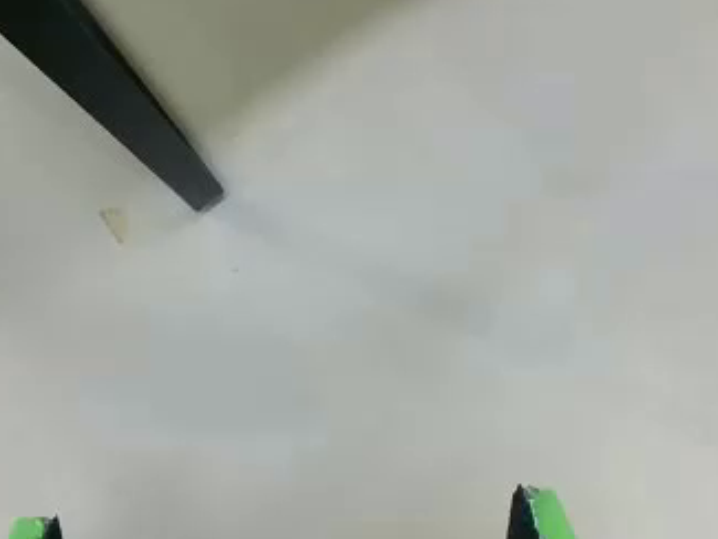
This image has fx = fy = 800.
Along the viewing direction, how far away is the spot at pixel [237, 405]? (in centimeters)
24.2

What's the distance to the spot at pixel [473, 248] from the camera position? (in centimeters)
24.9

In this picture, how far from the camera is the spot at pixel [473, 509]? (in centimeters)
23.7

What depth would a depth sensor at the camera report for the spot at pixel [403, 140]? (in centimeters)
25.5

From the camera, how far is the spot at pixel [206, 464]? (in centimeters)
23.9

